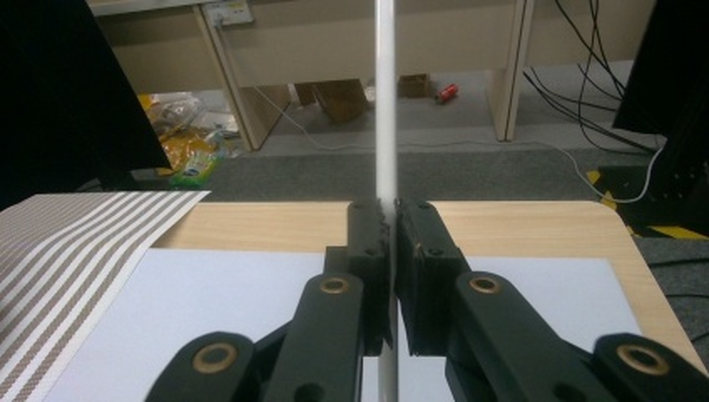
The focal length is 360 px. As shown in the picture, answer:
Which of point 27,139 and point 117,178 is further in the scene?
point 117,178

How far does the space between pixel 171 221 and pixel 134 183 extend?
1392 mm

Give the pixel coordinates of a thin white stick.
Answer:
[385,101]

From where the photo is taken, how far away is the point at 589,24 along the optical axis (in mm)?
1239

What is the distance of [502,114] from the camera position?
1555mm

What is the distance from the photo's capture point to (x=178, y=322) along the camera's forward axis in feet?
1.022

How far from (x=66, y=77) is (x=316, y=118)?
110.9cm

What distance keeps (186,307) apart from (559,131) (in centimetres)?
171.8

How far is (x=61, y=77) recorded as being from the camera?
1232 mm

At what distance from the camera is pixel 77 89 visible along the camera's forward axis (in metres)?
1.273

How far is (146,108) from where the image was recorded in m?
2.258

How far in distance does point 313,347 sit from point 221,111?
2.255 m

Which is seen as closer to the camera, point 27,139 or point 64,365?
point 64,365

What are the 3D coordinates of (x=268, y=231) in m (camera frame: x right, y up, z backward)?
(-0.098, -0.034, -0.412)

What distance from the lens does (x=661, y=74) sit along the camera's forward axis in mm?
1072

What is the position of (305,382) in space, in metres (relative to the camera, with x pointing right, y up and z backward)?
(-0.007, -0.024, -0.048)

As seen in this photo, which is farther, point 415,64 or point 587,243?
point 415,64

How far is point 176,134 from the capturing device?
1.983m
